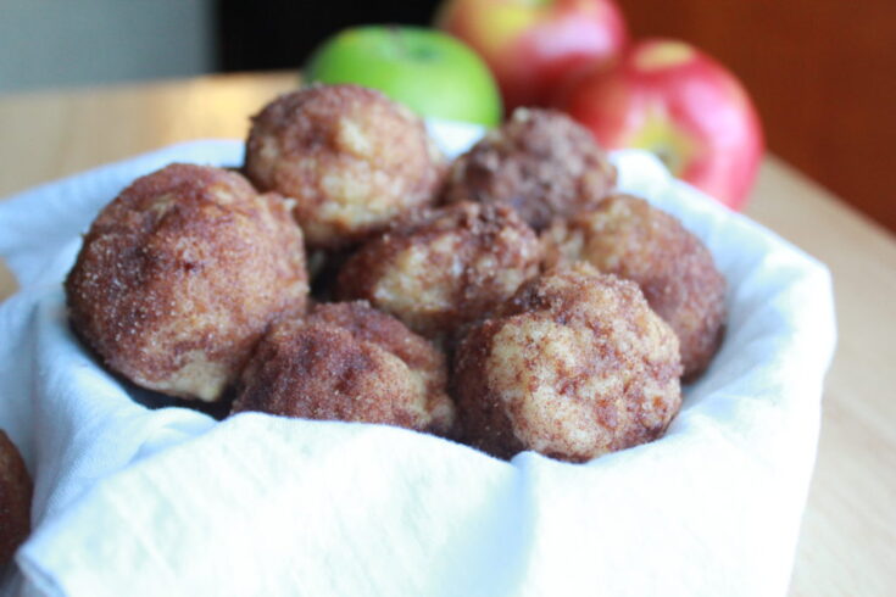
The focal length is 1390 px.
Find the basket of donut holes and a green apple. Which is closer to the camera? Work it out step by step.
Basket of donut holes: pixel (406, 280), depth ≈ 34.3 cm
Green apple: pixel (411, 70), depth ≈ 51.9 cm
Compare the depths: 34.3 < 51.9
Answer: basket of donut holes
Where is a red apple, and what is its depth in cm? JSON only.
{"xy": [674, 115], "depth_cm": 51.1}
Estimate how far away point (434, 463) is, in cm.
28.6
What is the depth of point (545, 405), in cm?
30.4
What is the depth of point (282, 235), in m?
0.338
